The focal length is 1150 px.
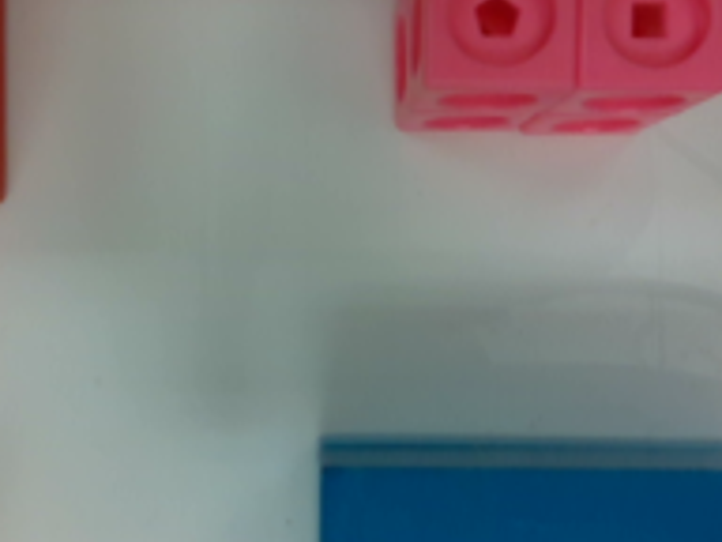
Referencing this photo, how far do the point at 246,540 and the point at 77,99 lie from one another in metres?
0.075

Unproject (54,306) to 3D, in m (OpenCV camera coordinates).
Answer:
(-0.049, 0.006, 0.183)

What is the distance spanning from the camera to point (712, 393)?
189mm

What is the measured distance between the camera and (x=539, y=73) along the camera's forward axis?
0.489 ft

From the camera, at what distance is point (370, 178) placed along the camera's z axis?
7.31 inches

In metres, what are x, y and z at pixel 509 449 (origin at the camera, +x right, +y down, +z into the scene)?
(0.023, 0.027, 0.177)

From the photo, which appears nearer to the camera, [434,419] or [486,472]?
[486,472]

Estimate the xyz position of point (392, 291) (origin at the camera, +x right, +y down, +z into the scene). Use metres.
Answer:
(0.005, 0.003, 0.186)

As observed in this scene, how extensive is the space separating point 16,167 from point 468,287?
75mm

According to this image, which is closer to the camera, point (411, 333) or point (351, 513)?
point (351, 513)

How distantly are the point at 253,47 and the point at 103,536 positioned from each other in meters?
0.082

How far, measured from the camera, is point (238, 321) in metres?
0.184

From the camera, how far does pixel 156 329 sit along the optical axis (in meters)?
0.184

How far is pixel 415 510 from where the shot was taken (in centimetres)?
15.6

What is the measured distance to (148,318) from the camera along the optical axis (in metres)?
0.184

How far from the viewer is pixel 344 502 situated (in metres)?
0.155

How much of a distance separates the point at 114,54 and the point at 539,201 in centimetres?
7.2

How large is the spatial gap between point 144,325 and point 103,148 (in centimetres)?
2.9

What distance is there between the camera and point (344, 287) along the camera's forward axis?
0.185 meters

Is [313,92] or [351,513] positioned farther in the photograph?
[313,92]

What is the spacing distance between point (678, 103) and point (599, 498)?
2.14 inches
